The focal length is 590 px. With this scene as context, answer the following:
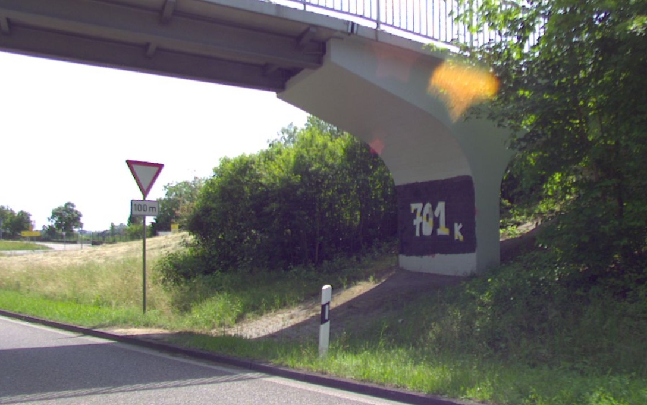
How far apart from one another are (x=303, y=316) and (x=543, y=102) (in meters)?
6.06

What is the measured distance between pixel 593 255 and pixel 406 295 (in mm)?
3553

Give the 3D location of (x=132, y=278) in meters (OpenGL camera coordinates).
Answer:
(-5.31, -2.06, -16.71)

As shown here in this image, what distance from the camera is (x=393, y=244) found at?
15860mm

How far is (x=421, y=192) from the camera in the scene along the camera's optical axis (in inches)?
511

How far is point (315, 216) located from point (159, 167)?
4.54m

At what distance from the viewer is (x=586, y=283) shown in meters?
9.31

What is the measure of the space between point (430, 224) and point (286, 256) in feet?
15.8

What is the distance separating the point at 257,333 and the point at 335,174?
4.96 m

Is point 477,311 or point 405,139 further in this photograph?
point 405,139

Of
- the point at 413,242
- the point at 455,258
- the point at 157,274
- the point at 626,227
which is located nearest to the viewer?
the point at 626,227

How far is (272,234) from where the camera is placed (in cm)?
1634

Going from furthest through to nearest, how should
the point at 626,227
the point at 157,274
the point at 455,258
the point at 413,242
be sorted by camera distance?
1. the point at 157,274
2. the point at 413,242
3. the point at 455,258
4. the point at 626,227

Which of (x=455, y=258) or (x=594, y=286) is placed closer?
(x=594, y=286)

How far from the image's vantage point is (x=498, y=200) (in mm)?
11542

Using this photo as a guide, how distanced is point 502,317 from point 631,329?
187 centimetres

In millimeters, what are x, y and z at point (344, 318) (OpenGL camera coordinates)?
(385, -2089, -10860)

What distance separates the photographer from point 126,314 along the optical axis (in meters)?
13.7

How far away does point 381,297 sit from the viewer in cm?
1174

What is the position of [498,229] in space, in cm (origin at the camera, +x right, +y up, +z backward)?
(343, -52, -1150)

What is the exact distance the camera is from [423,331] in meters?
8.96

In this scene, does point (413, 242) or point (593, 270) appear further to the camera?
point (413, 242)

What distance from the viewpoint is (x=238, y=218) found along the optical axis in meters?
15.5
